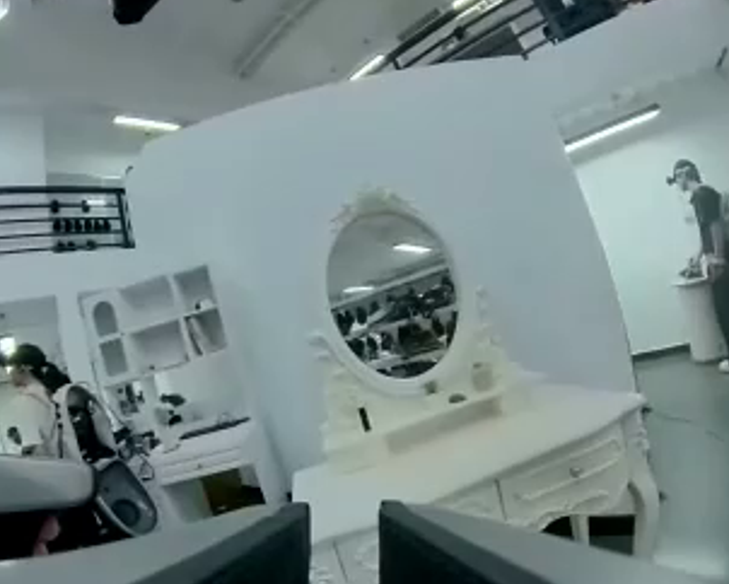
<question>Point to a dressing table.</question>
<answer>(496, 445)</answer>
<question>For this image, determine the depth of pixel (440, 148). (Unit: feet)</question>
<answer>4.9 feet</answer>
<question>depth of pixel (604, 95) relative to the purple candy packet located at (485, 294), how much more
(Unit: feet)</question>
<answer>Purple candy packet not found</answer>
